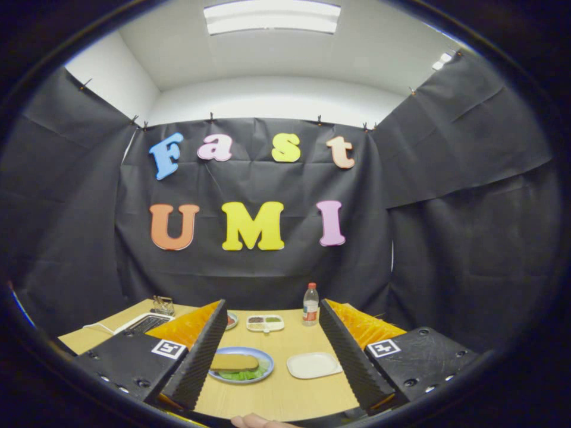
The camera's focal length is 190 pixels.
Question: Given 100 centimeters, is the toaster at pixel <163, 305> nearer the camera than that?
(a) Yes
(b) No
Answer: (a) Yes

Question: Compute the depth of the divided dish at pixel <266, 322> in camera coordinates.
(a) 69 centimeters
(b) 48 centimeters
Answer: (a) 69 centimeters

Question: Say which is more distant from the camera: the bottle at pixel <310, 304> or the spot at <373, 297>.
(a) the bottle at pixel <310, 304>
(b) the spot at <373, 297>
Answer: (b) the spot at <373, 297>

